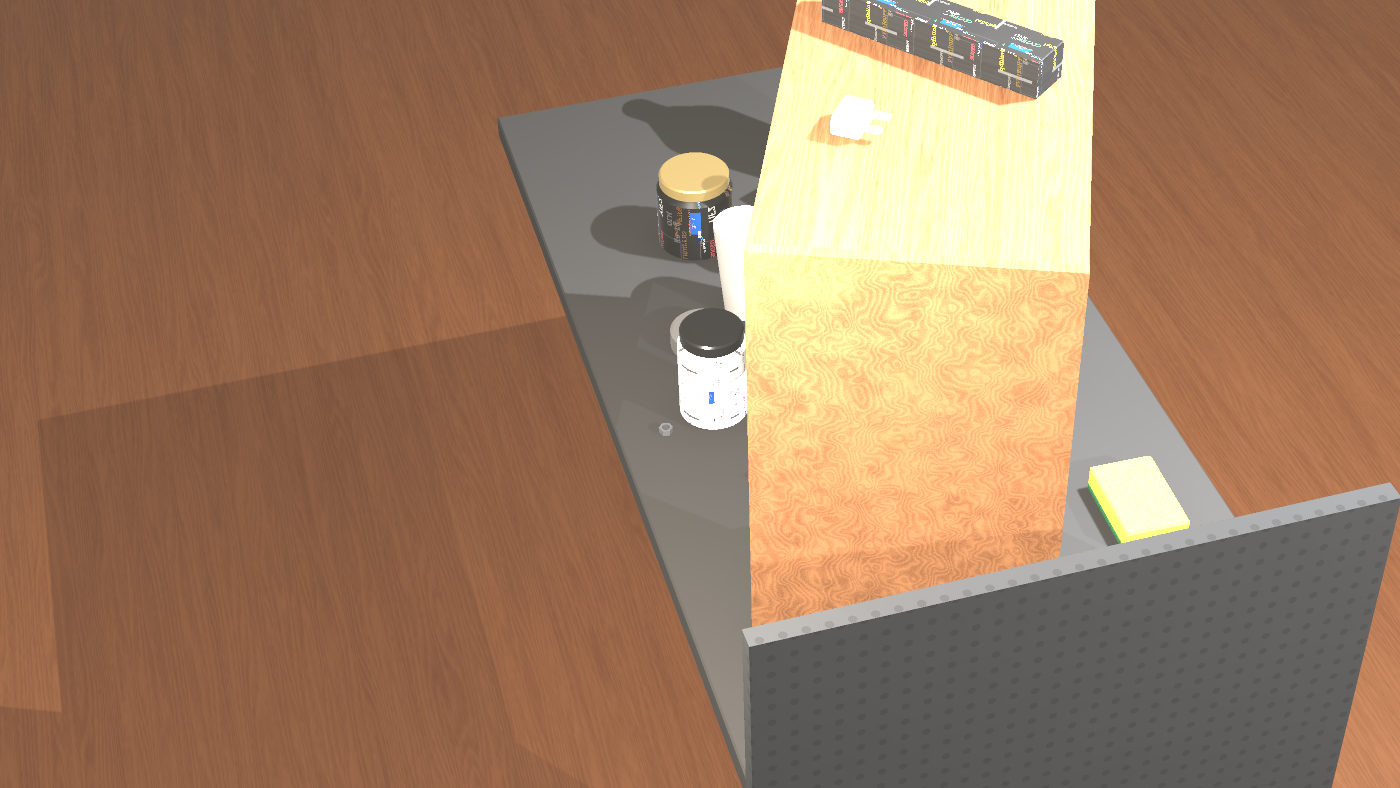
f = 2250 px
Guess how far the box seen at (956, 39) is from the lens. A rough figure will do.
That's 7 ft.
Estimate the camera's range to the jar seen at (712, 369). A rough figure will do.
I'd estimate 7 ft.
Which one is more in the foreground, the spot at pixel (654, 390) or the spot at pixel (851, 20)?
The spot at pixel (851, 20), it seems.
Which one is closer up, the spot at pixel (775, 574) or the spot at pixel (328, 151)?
the spot at pixel (775, 574)
